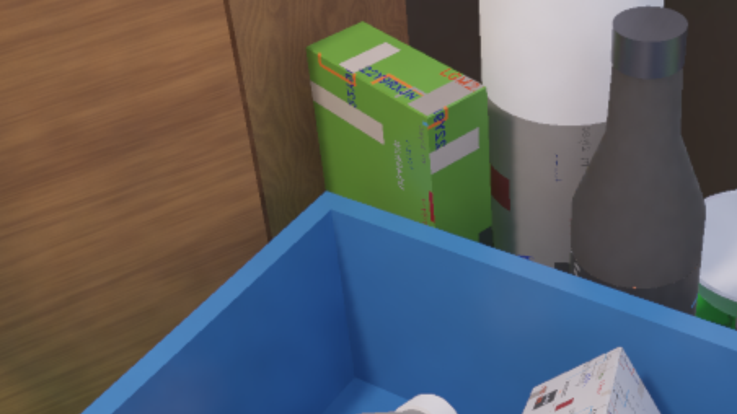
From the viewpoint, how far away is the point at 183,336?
0.49 meters

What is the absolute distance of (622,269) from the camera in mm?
495

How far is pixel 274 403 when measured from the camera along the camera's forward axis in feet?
1.85

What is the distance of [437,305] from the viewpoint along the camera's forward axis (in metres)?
0.55

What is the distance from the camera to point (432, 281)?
1.780 feet

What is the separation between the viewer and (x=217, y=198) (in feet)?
1.84

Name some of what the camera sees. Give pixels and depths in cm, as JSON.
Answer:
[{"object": "bottle", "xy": [558, 8], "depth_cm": 49.8}]

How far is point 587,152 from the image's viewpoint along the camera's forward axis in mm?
543
